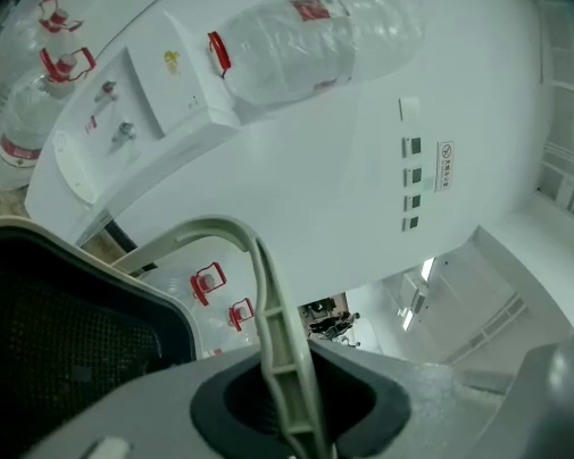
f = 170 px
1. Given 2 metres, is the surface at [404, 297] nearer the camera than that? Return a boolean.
False
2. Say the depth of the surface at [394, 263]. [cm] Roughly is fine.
93 centimetres
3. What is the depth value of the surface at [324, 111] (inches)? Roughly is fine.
21 inches
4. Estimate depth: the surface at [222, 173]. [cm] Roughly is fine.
60 centimetres
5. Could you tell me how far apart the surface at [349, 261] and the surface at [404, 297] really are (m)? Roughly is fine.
4.24 metres
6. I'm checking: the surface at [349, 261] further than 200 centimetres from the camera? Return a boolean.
False
